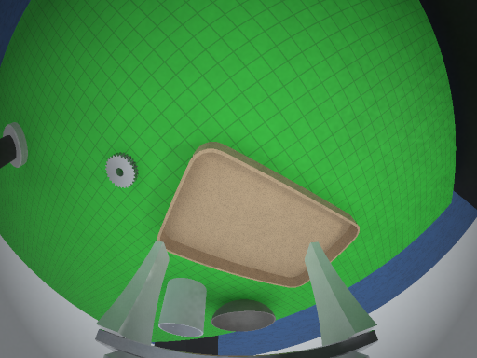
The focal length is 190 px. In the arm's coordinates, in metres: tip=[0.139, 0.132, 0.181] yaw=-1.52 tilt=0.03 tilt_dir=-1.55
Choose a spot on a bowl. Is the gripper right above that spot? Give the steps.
Bowl: at (243, 318)
Going straight down, the gripper lands at: (233, 159)
Error right in the image ≈ 0.020 m
Error up in the image ≈ -0.428 m
Image right, in the arm's axes = (cos(yaw), sin(yaw)) = (cos(-1.52), sin(-1.52)) = (0.051, -0.999)
Image up, in the arm's axes = (-sin(yaw), cos(yaw)) = (0.999, 0.051)
Move = error right * image right + error up * image up = 0.020 * (0.051, -0.999) + (-0.428) * (0.999, 0.051) = (-0.427, -0.042) m
New position = tip + move = (0.139, 0.132) + (-0.427, -0.042) = (-0.288, 0.090) m
Length of the move = sqrt((-0.427)^2 + (-0.042)^2) = 0.429 m
Lined up (within 0.02 m)? 0.429 >= 0.02, so no
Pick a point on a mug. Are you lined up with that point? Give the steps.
Mug: at (183, 308)
Going straight down, the gripper lands at: (233, 159)
Error right in the image ≈ -0.093 m
Error up in the image ≈ -0.249 m
Image right, in the arm's axes = (cos(yaw), sin(yaw)) = (cos(-1.52), sin(-1.52)) = (0.051, -0.999)
Image up, in the arm's axes = (-sin(yaw), cos(yaw)) = (0.999, 0.051)
Move = error right * image right + error up * image up = -0.093 * (0.051, -0.999) + (-0.249) * (0.999, 0.051) = (-0.253, 0.080) m
New position = tip + move = (0.139, 0.132) + (-0.253, 0.080) = (-0.114, 0.212) m
Length of the move = sqrt((-0.253)^2 + 0.080^2) = 0.265 m
Lined up (within 0.02 m)? 0.265 >= 0.02, so no
